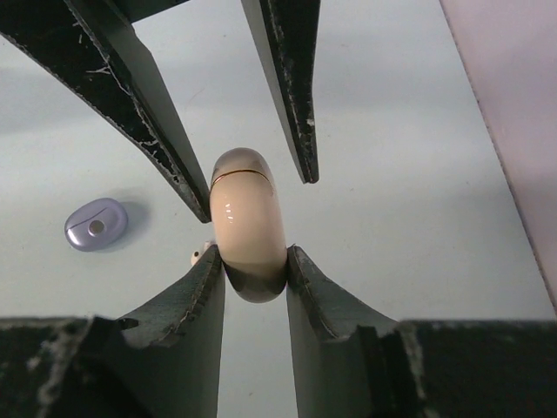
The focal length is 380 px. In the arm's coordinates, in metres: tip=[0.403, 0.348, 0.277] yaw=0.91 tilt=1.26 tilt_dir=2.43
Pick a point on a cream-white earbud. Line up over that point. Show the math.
Cream-white earbud: pixel (243, 199)
Where the gripper would land: (256, 253)
Gap right in the picture ≈ -0.009 m
Gap up in the picture ≈ 0.007 m
Picture right, in the arm's axes = (cos(yaw), sin(yaw)) = (cos(0.91), sin(0.91)) = (0.614, 0.790)
Picture up, in the arm's axes = (-sin(yaw), cos(yaw)) = (-0.790, 0.614)
Move = gap right · picture right + gap up · picture up = -0.009 · (0.614, 0.790) + 0.007 · (-0.790, 0.614) = (-0.011, -0.003) m
Goal = tip + move = (0.403, 0.348) + (-0.011, -0.003) = (0.392, 0.345) m
Length of the move = √((-0.011)² + (-0.003)²) = 0.011 m
Lined up to begin with (within 0.02 m)? 0.011 < 0.02, so yes
